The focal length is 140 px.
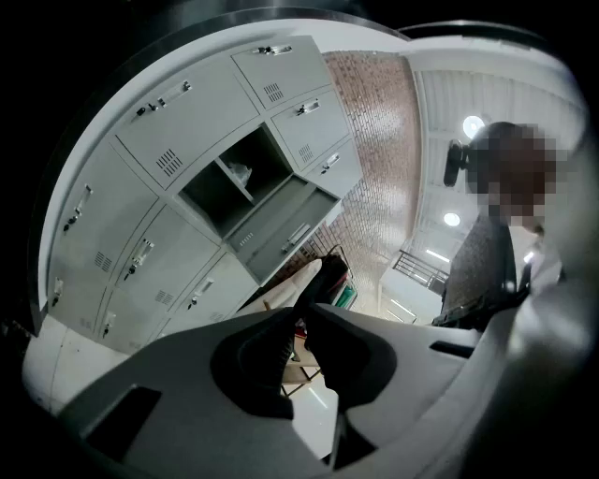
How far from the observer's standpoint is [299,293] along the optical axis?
1156mm

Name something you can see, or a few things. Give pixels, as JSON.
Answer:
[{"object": "person", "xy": [491, 262]}]

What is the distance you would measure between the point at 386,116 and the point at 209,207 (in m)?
2.324

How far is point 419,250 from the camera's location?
439.1 cm

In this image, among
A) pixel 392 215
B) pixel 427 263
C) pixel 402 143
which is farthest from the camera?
pixel 427 263

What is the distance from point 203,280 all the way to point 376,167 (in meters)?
2.170

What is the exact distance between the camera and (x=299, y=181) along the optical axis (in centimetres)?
58.9

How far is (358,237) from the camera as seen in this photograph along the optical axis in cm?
207.3

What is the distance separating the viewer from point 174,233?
16.03 inches

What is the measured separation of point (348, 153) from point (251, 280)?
90.4 centimetres

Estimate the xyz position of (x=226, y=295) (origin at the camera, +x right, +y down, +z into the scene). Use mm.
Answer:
(-370, 291, 641)

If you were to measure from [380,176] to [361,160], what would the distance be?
58.0cm

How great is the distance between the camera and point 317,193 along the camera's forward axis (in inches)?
21.58

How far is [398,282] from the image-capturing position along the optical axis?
12.579ft

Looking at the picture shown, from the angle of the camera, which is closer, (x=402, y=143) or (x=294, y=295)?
(x=294, y=295)

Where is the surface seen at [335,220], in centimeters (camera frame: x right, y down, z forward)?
(40.4, -20.1, 158.1)

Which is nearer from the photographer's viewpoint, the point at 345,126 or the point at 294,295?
the point at 345,126

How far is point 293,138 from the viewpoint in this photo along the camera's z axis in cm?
53.3
